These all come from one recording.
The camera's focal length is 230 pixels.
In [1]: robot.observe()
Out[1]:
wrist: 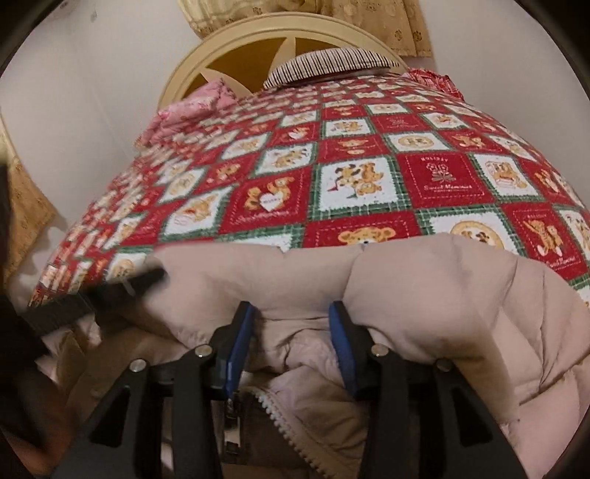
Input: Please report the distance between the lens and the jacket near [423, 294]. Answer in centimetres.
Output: 8
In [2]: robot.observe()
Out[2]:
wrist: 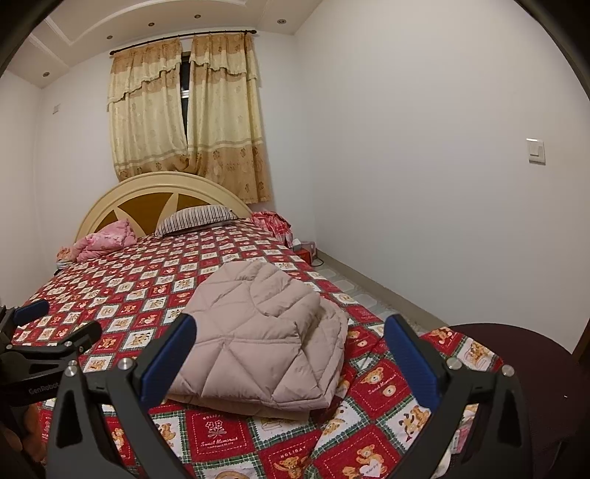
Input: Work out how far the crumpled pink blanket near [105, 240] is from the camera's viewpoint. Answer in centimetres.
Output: 112
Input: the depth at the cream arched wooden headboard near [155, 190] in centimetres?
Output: 170
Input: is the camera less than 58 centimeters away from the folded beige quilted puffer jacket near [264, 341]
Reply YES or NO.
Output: YES
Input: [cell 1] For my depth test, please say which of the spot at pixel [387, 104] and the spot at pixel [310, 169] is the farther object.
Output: spot at pixel [387, 104]
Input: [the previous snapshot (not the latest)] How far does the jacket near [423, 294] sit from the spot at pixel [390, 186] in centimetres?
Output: 14
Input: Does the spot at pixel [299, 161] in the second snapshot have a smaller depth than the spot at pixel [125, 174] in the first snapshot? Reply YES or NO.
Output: NO
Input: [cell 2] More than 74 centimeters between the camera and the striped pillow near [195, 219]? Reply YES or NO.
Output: YES
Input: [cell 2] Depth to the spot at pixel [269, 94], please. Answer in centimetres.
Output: 191
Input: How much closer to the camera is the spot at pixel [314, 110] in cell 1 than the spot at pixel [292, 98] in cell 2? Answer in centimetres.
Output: 157
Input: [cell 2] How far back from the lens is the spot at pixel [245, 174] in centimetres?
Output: 201
